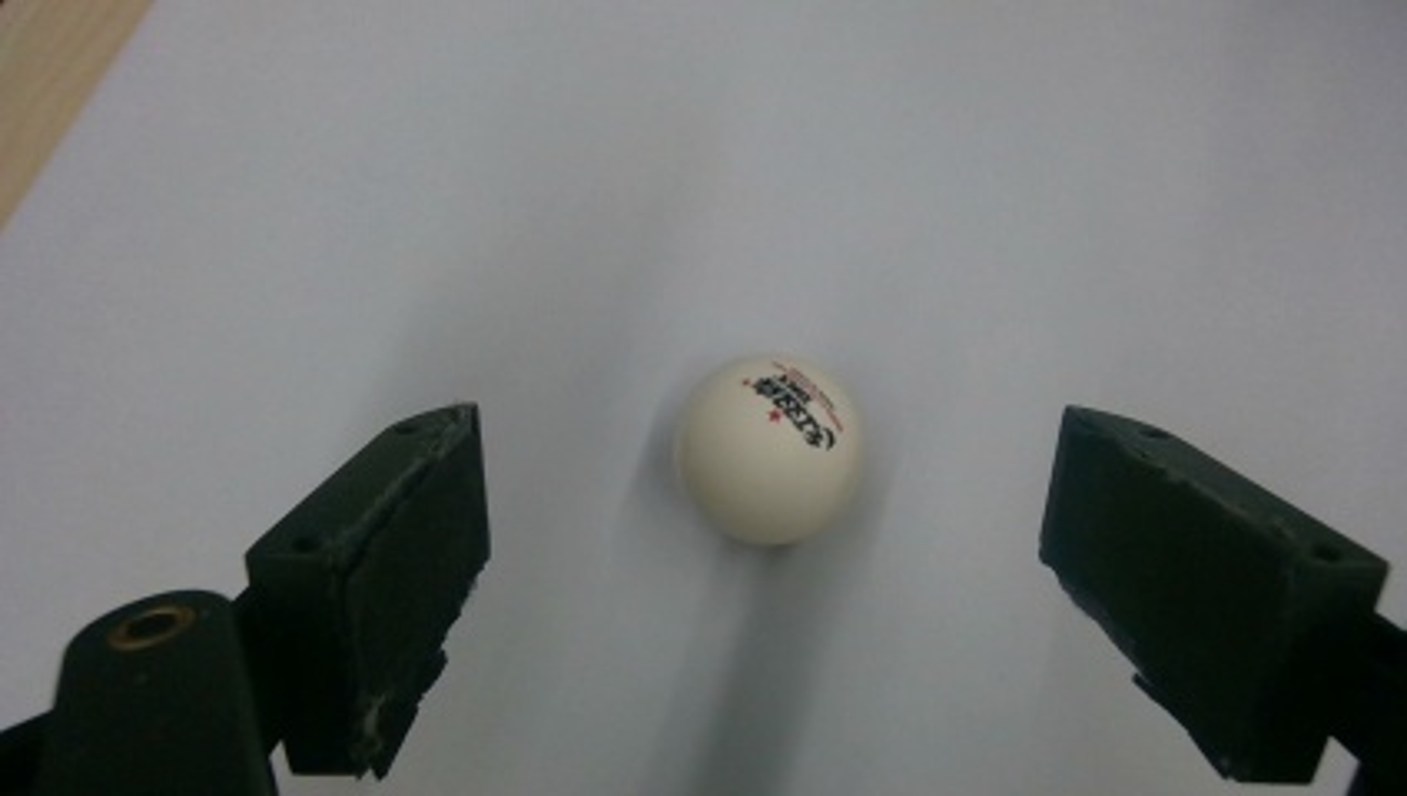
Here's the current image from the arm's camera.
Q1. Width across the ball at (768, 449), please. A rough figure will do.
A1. 4 centimetres wide.

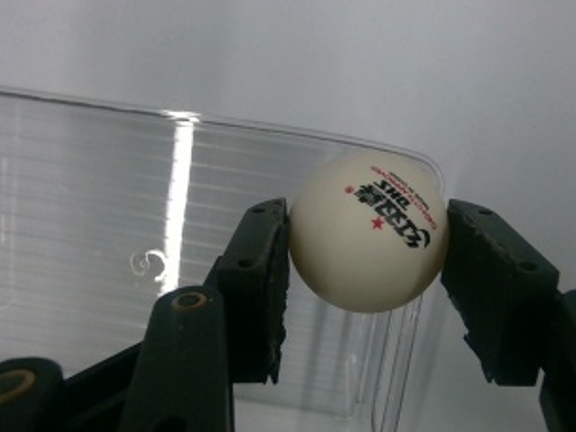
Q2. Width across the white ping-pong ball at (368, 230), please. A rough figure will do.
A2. 3 centimetres wide.

